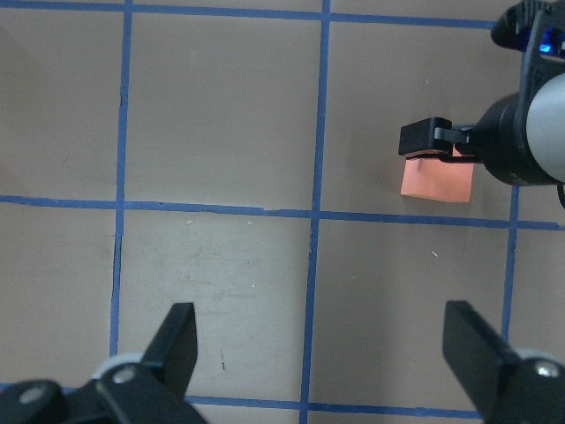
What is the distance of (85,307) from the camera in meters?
0.51

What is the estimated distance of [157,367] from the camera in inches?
4.26

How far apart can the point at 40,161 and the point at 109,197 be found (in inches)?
3.79

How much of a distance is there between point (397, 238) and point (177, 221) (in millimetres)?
270

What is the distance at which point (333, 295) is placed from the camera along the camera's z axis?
505 mm

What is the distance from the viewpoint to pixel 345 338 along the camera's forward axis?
19.94 inches

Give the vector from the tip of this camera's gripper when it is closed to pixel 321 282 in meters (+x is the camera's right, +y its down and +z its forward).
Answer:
(0.028, 0.049, 0.346)

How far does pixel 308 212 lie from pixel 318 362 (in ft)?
0.61

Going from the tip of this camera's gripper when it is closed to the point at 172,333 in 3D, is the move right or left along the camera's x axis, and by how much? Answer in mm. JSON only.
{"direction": "left", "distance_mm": 46}

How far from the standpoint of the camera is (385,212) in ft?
1.65

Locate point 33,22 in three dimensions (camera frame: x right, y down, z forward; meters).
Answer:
(-0.313, -0.230, 0.501)

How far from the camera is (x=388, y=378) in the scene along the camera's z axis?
1.664 ft

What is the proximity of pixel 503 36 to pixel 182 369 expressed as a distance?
0.38 m

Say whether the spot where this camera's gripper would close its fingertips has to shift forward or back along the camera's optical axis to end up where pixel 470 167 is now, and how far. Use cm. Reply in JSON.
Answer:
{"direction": "forward", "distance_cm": 27.9}

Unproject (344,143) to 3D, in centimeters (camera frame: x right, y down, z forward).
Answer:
(6.6, -8.1, 49.9)

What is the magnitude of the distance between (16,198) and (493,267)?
0.59m

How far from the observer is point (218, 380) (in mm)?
511

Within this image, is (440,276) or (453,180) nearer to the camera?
(453,180)

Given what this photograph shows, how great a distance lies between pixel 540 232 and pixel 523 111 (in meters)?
0.28

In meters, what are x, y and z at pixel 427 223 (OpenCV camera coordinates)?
(0.167, 0.016, 0.501)

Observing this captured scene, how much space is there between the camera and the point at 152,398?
88 millimetres

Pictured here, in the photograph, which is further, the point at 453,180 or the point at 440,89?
the point at 440,89

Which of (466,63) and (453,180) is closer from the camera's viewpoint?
(453,180)

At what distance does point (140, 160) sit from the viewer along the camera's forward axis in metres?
0.50

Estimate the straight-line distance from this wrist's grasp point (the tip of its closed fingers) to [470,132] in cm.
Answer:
24.6
